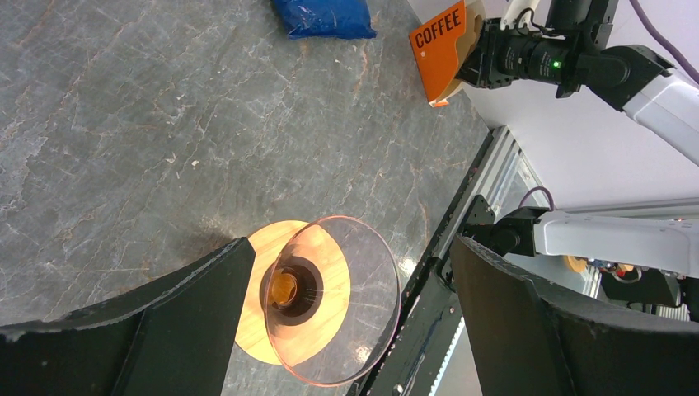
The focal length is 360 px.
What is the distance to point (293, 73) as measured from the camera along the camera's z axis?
49.2 centimetres

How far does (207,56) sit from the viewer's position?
16.66 inches

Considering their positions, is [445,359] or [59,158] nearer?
[59,158]

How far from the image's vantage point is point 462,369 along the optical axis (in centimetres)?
63.0

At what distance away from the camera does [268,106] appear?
18.30 inches

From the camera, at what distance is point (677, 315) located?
3.235 metres

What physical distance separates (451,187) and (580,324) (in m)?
0.625

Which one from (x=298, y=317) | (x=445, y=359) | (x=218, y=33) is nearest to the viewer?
(x=298, y=317)

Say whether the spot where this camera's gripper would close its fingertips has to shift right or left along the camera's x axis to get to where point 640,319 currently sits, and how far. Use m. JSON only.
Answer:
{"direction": "right", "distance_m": 0.055}

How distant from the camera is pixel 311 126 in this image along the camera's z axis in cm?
50.2

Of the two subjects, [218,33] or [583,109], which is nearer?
[218,33]

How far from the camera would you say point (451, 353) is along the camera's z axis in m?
0.616

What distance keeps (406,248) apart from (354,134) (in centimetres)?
20.4

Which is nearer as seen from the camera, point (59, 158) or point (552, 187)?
point (59, 158)

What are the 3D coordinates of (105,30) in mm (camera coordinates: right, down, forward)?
(-258, -174, 363)

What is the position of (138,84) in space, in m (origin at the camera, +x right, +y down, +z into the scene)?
(-0.231, -0.122, 0.376)

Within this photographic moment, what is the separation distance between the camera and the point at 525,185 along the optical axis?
2.733ft

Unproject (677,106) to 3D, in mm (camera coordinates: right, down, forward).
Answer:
(351, -100, 384)

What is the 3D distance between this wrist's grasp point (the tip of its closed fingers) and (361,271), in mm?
178

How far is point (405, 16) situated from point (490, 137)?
322 millimetres

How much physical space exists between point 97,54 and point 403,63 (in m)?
0.450

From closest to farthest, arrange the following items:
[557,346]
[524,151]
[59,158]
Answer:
1. [557,346]
2. [59,158]
3. [524,151]

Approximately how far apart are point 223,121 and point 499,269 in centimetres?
39.8

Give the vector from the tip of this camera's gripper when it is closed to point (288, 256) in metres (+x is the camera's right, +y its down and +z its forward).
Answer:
(-0.055, 0.030, 0.155)

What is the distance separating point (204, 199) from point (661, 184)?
2.828 feet

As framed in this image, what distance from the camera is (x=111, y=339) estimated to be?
0.062 m

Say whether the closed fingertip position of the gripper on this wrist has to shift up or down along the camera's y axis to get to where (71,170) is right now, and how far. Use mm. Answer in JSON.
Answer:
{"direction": "up", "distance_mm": 46}
